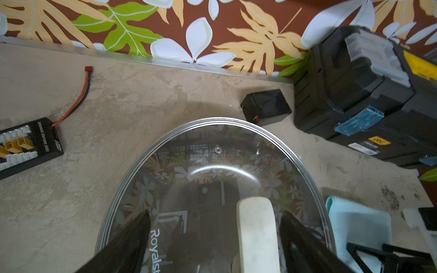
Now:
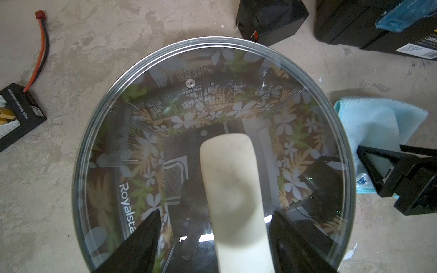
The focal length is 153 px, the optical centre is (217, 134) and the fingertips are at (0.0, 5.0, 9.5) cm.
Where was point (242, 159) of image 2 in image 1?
[267, 218]
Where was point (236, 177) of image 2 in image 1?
[263, 232]
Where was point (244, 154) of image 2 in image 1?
[268, 214]
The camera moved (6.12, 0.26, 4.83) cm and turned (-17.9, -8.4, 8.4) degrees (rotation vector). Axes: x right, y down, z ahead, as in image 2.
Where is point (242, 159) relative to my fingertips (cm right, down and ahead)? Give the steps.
Match in image 1: (267, 218)
Lens distortion: small
Corrected for the turn = (267, 218) rotated by (17.9, 8.4, -8.4) degrees = (295, 158)
Disparity in x = 295 - 242 = 53 px
Pixels from centre = 295 - 217 = 78 px
Depth = (focal length * move right - pixels from centre * move ahead) / disparity = (153 * 6.12 - 78 * 4.83) / 53 = (936.36 - 376.74) / 53 = 559.62 / 53 = 10.6 cm
Right of the camera = (x - centre x) * depth / focal length = (242 - 217) * 10.6 / 153 = 1.7 cm
Down from the camera = (y - centre y) * depth / focal length = (159 - 134) * 10.6 / 153 = 1.7 cm
Offset = (right, down, depth) - fingertips = (1.7, 1.7, 10.6) - (0.0, 5.0, 9.5) = (1.7, -3.3, 1.1) cm
Between the fingers? no
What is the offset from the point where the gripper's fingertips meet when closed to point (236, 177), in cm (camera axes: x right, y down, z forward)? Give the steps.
Match in image 1: (263, 232)
Lens distortion: small
Corrected for the turn = (263, 232) rotated by (17.9, 8.4, -8.4) degrees = (291, 170)
Disparity in x = 291 - 236 = 55 px
Pixels from centre = 291 - 217 = 74 px
Depth = (focal length * move right - pixels from centre * move ahead) / disparity = (153 * 6.12 - 74 * 4.83) / 55 = (936.36 - 357.42) / 55 = 578.94 / 55 = 10.5 cm
Right of the camera ~ 1.4 cm
Down from the camera ~ 2.8 cm
Offset = (right, down, depth) - fingertips = (1.4, 2.8, 10.5) - (0.0, 5.0, 9.5) = (1.4, -2.2, 1.0) cm
Between the fingers? no
